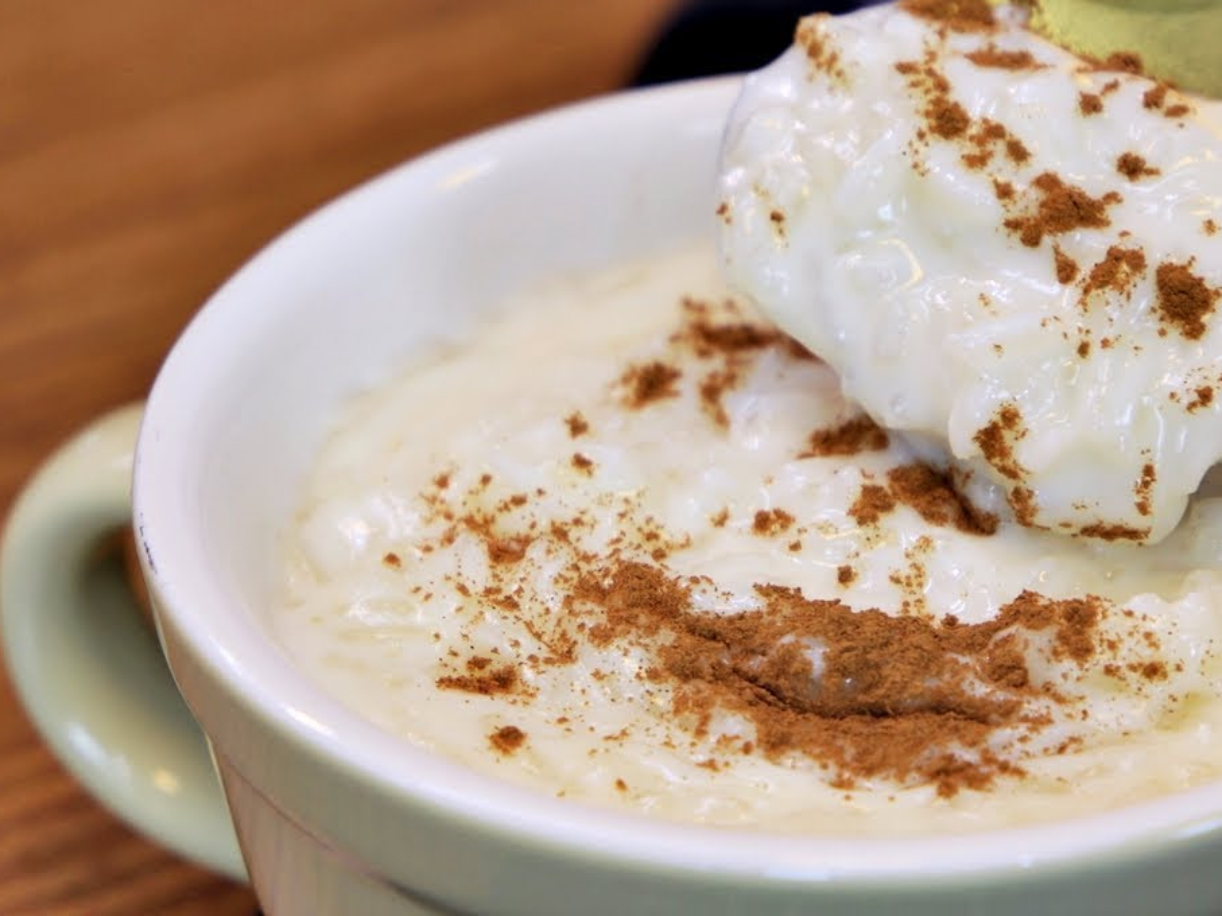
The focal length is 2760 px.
**Question:** What is the Euclidean distance between the mint green bowl handle at pixel (103,651) and pixel (640,512) (centimeters)? Return JSON.
**Answer:** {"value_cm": 4.2}

**Question:** Does pixel (1032,127) fall at a range of less than 8.5 cm from the camera? Return JSON.
**Answer:** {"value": false}

**Question:** For this image, determine the depth of the mint green bowl handle at pixel (103,651). Give it in centimeters. Return JSON.
**Answer:** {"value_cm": 20.9}

**Question:** what is distance of pixel (640,512) to the camera
Give it in centimeters. Return JSON.
**Answer:** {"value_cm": 20.6}

**Question:** how far between pixel (1032,127) and pixel (897,214)
Give it in centimeters. Return JSON.
**Answer:** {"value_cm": 1.2}

**Question:** Camera distance of pixel (897,214) (centimeters)? Return JSON.
**Answer:** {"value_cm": 20.7}

